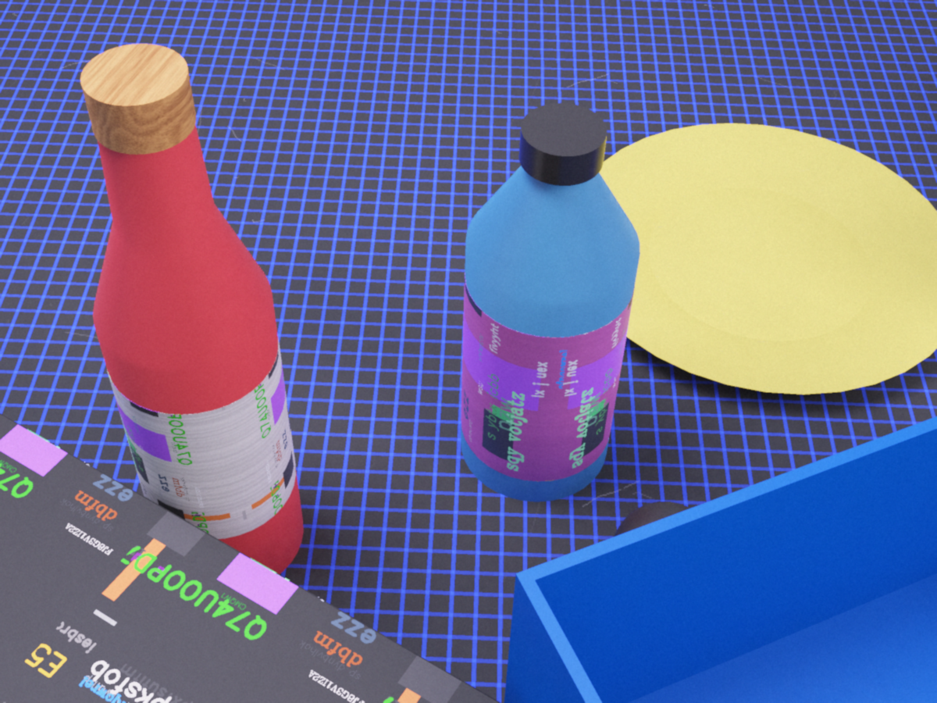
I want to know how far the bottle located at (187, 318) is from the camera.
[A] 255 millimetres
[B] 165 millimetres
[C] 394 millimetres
[C] 394 millimetres
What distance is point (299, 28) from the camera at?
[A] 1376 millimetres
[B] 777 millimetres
[B] 777 millimetres
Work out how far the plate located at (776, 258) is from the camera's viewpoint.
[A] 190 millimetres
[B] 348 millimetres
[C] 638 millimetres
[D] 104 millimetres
[C] 638 millimetres
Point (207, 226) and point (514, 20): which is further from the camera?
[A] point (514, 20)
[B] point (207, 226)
[A] point (514, 20)
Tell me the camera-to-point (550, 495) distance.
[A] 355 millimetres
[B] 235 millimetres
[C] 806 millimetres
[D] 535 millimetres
[D] 535 millimetres
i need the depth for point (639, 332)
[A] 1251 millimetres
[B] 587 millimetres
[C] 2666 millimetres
[B] 587 millimetres
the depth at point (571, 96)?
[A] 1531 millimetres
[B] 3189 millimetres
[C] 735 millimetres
[C] 735 millimetres
